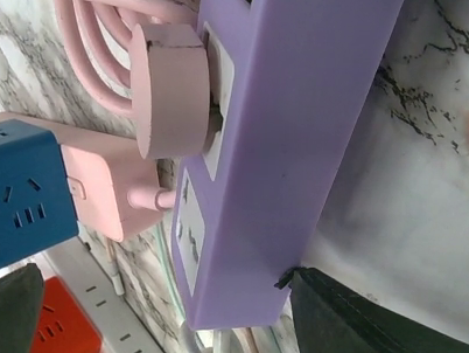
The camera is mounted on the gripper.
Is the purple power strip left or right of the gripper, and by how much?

3cm to the right

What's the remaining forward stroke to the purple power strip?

Approximately 1cm

